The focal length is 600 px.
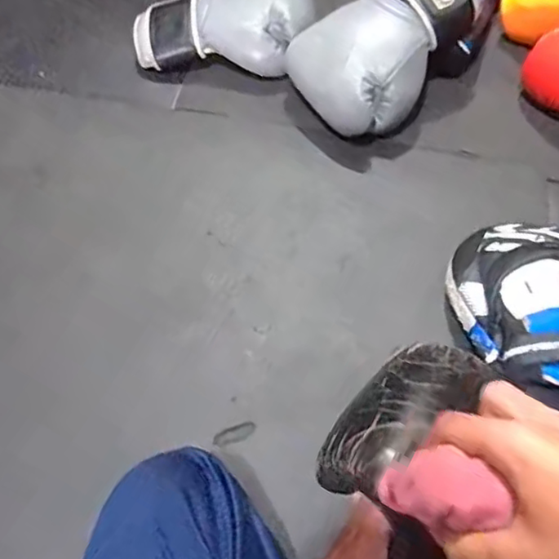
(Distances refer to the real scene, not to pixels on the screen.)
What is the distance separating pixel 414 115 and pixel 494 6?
0.891 feet

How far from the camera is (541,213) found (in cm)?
78.9

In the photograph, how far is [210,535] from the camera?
481 millimetres

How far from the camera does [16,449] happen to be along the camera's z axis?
2.262 feet

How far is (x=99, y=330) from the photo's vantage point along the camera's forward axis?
738 mm

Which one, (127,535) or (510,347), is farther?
(510,347)

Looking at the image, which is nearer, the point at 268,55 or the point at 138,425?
the point at 138,425

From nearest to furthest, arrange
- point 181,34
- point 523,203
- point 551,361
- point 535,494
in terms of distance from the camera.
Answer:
point 535,494
point 551,361
point 523,203
point 181,34

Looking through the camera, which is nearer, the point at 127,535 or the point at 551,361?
the point at 127,535

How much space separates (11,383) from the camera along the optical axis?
27.36 inches

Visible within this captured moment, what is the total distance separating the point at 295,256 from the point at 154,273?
0.590ft

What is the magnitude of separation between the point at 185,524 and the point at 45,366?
0.317 metres

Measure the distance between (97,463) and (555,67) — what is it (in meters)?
0.768

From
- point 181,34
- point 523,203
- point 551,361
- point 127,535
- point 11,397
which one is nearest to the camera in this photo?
point 127,535

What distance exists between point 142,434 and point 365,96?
1.681ft

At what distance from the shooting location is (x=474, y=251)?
0.658 m

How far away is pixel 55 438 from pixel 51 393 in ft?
0.169

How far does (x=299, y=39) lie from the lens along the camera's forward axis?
0.813m

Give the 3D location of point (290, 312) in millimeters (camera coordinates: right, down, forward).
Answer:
(14, 38, 712)

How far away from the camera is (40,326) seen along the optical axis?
715 millimetres

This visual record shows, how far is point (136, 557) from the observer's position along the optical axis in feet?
1.572

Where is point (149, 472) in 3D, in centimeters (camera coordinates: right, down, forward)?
(-10.7, 15.8, 50.5)

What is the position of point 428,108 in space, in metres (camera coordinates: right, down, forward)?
(0.214, -0.245, 0.845)
